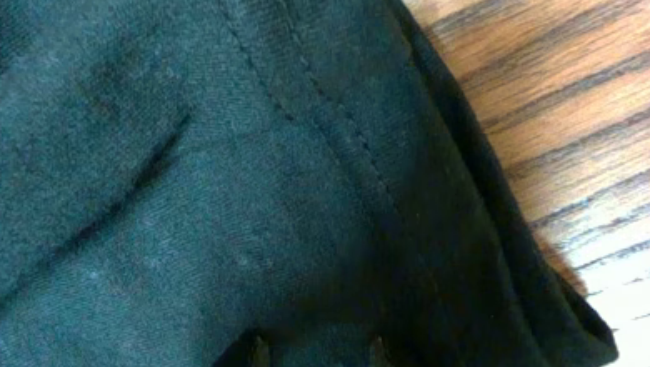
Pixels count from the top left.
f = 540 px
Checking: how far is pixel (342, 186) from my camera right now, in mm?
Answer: 87 mm
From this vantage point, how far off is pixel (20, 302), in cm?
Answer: 9.8 cm
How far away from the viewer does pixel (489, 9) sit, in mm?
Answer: 82 mm
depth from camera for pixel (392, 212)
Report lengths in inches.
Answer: 3.4 in
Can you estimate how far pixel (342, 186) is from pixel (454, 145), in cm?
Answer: 1.9 cm
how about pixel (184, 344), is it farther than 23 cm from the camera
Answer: no
